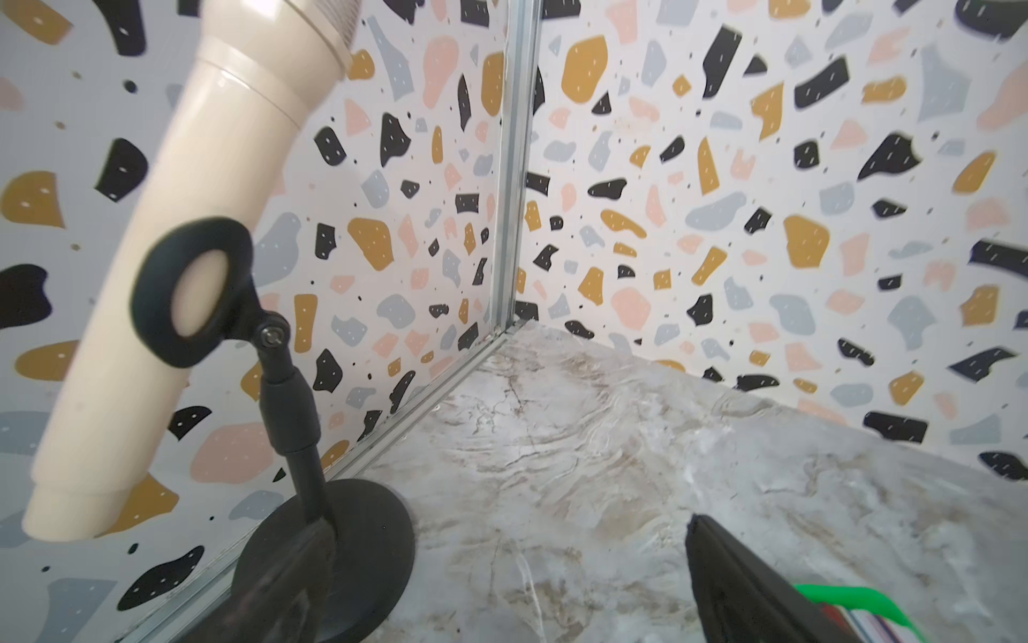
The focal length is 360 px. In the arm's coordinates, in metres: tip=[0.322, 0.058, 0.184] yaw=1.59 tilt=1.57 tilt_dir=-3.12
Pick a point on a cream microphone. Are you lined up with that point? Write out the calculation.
Cream microphone: at (182, 215)
Spot straight below the gripper: below the picture
Gap right in the picture ≈ -0.123 m
Gap up in the picture ≈ 0.071 m
Picture right, in the arm's axes = (cos(yaw), sin(yaw)) = (cos(1.59), sin(1.59)) = (-0.019, 1.000)
Picture up, in the arm's axes = (-sin(yaw), cos(yaw)) = (-1.000, -0.019)
Move = gap right × picture right + gap up × picture up = -0.123 × (-0.019, 1.000) + 0.071 × (-1.000, -0.019) = (-0.069, -0.124) m
New position = tip + move = (0.322, 0.058) + (-0.069, -0.124) = (0.253, -0.066) m
Length of the move = √((-0.069)² + (-0.124)²) = 0.142 m
Lined up (within 0.02 m)? 0.142 ≥ 0.02, so no
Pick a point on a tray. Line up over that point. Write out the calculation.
Tray: at (857, 598)
Spot straight below the gripper: below the picture
Gap right in the picture ≈ 0.238 m
Gap up in the picture ≈ 0.071 m
Picture right, in the arm's axes = (cos(yaw), sin(yaw)) = (cos(1.59), sin(1.59)) = (-0.019, 1.000)
Picture up, in the arm's axes = (-sin(yaw), cos(yaw)) = (-1.000, -0.019)
Move = gap right × picture right + gap up × picture up = 0.238 × (-0.019, 1.000) + 0.071 × (-1.000, -0.019) = (-0.076, 0.237) m
New position = tip + move = (0.322, 0.058) + (-0.076, 0.237) = (0.246, 0.295) m
Length of the move = √((-0.076)² + 0.237²) = 0.249 m
Lined up to begin with (within 0.02 m)? 0.249 ≥ 0.02, so no
